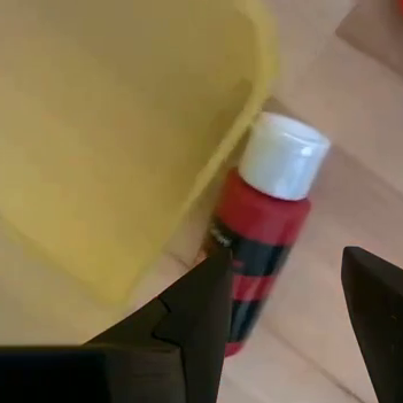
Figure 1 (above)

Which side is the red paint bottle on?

right

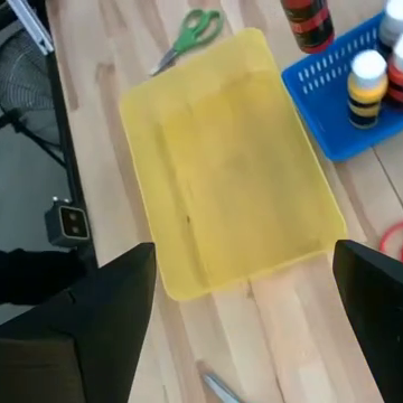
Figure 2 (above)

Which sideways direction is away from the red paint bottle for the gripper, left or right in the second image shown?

left

